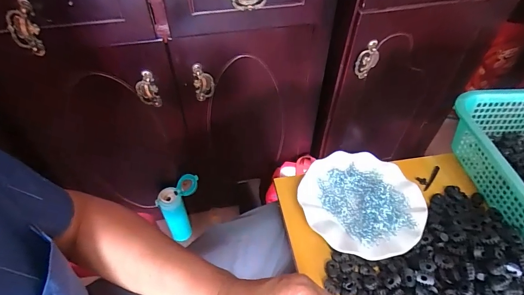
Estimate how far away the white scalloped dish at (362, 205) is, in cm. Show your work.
Edge pixels: (298, 203), (427, 204)
Real size: about 19.9 cm
Size in the image = sqrt((427 - 298)^2 + (204 - 203)^2) = 129 px
Focal length: about 310 px
Depth = focal length * real size / size in the image = 310 * 19.9 / 129 = 47.8 cm
